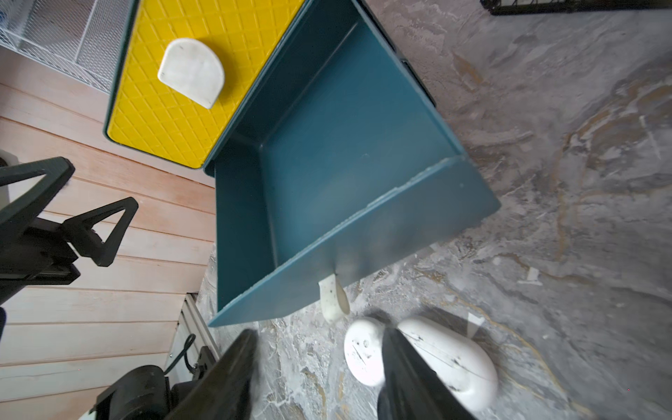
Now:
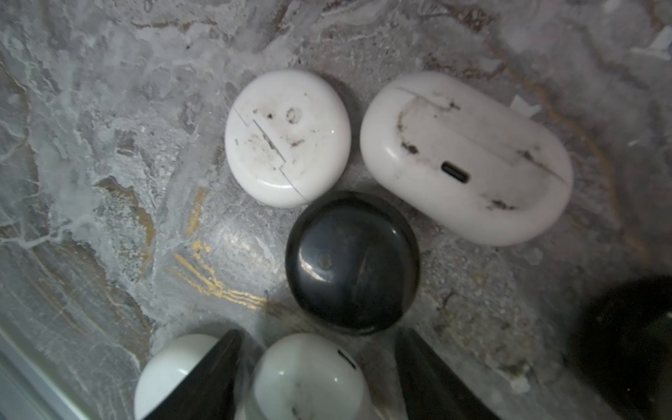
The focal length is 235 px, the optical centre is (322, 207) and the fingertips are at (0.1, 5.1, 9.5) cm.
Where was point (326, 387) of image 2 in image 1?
out of view
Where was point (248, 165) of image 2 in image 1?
[354, 366]
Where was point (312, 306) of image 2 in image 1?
out of view
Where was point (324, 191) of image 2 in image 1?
[383, 380]
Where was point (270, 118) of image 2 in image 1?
[358, 344]
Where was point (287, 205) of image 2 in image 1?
[373, 385]
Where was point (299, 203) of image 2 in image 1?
[376, 385]
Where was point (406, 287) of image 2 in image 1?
out of view
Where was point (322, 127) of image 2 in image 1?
[377, 348]
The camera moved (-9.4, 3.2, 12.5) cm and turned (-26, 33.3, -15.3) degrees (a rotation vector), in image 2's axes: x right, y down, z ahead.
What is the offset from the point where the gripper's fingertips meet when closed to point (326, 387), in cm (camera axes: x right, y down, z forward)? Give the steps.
In image 1: out of view, so can't triangulate
Depth by eye ≈ 7.5 cm
Right of the camera ≈ 0.1 cm
Down from the camera ≈ 5.4 cm
Offset = (right, down, depth) - fingertips = (0.1, 5.4, 7.5) - (0.1, 5.1, 9.5) = (0.0, 0.3, -2.0) cm
Would closing now pinch that exact spot? yes
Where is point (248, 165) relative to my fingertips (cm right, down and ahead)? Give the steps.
In image 1: (354, 366)
Lens distortion: small, but non-square pixels can throw off triangulation
Depth by eye ≈ 8.7 cm
Right of the camera = (x - centre x) * depth / focal length = (248 - 322) * 8.7 / 235 = -2.7 cm
Down from the camera = (y - centre y) * depth / focal length = (165 - 207) * 8.7 / 235 = -1.6 cm
Offset = (right, down, depth) - fingertips = (-2.7, -1.6, 8.7) - (0.1, 5.1, 9.5) = (-2.8, -6.7, -0.8) cm
Would closing now pinch that exact spot? no
